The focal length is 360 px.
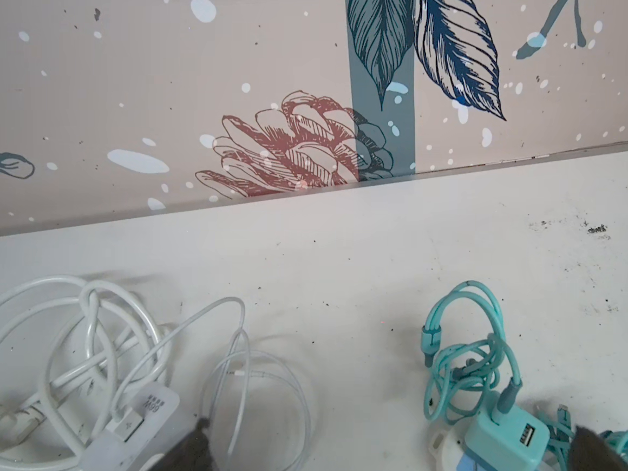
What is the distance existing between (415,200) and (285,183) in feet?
0.622

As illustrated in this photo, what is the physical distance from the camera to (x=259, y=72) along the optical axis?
1.503 feet

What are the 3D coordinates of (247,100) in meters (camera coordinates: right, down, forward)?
(-0.077, -0.156, 0.476)

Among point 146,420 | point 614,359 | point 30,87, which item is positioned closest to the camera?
point 146,420

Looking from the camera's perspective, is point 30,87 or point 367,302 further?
point 30,87

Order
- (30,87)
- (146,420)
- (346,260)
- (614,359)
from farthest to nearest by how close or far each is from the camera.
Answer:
1. (30,87)
2. (346,260)
3. (614,359)
4. (146,420)

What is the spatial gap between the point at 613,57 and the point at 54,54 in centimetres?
68.9

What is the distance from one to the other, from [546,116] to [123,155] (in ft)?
1.927

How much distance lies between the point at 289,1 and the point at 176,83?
15.8 centimetres

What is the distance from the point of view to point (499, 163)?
0.532 m

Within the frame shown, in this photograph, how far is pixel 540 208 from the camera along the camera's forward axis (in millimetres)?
423

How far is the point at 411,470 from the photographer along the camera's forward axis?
25.6 cm

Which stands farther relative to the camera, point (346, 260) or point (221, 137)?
point (221, 137)

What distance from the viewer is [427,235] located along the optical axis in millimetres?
418

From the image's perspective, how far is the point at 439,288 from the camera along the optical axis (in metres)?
0.364

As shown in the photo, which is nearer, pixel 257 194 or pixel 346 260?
pixel 346 260

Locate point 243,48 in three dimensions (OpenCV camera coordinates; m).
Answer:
(-0.075, -0.200, 0.442)

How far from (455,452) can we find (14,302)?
1.469 feet

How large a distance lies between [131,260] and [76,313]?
7.1 cm

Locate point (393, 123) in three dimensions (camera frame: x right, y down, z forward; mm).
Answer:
(114, -147, 499)

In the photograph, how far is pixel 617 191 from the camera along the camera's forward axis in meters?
0.422

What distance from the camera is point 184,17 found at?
42.2 centimetres

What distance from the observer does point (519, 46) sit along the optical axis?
0.441 m
